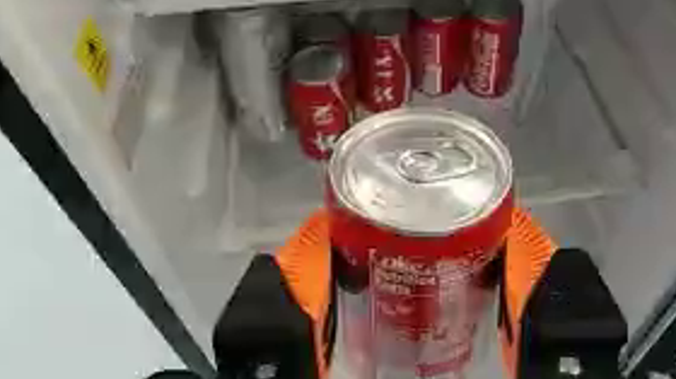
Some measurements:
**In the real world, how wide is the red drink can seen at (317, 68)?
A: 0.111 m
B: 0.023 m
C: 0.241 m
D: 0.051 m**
D

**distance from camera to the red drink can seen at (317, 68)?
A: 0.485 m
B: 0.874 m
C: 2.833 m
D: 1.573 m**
A

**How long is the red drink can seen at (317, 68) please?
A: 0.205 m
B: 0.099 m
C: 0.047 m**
B

